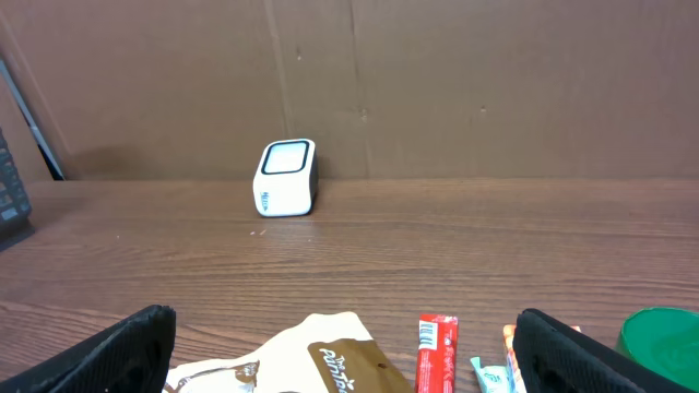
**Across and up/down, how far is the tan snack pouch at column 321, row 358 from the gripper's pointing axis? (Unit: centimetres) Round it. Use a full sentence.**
It's 2 centimetres to the left and 16 centimetres down in the gripper's frame.

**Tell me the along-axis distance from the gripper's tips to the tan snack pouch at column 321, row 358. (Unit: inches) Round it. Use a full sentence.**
The approach depth from the fingertips to the tan snack pouch at column 321, row 358 is about 5 inches.

